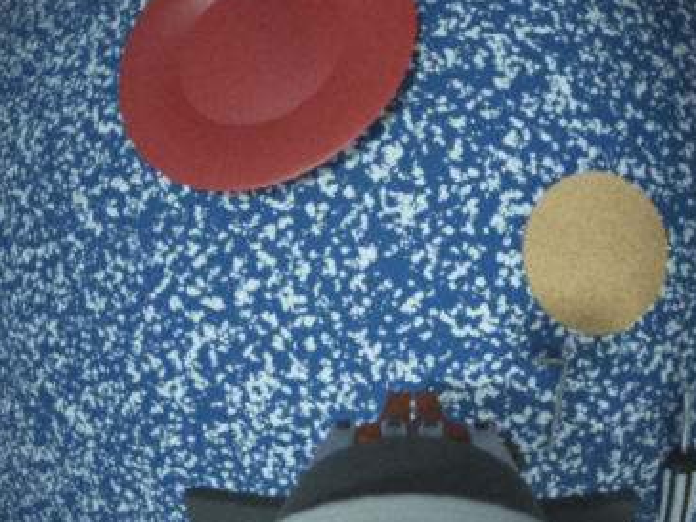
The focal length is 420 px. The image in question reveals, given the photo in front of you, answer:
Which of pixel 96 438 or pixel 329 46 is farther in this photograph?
pixel 96 438

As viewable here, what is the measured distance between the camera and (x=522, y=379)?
0.20 m

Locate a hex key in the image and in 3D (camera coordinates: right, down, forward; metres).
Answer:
[559,396], at (0.113, 0.071, 0.198)

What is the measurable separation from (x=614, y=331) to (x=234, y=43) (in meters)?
0.27

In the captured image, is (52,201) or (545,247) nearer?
(545,247)

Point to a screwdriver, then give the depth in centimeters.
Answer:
(679, 480), 16.8 centimeters

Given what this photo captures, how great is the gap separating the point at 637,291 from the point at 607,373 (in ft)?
0.16

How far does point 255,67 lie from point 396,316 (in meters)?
0.16

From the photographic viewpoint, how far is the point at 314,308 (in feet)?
0.72

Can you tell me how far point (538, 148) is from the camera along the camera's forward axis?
0.660ft

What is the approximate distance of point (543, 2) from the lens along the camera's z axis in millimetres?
198

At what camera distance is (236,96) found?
221mm

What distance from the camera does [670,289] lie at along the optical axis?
189mm

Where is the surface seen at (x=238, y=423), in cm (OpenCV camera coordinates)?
(-6.6, 9.2, 22.9)

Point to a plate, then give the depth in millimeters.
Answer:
(266, 54), 219 millimeters

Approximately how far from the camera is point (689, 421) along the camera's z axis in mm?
173

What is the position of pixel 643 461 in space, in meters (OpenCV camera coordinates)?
(0.178, 0.119, 0.192)

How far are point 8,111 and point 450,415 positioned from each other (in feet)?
1.31

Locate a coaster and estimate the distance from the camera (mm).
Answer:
(595, 253), 193 mm

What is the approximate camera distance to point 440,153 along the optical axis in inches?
8.23
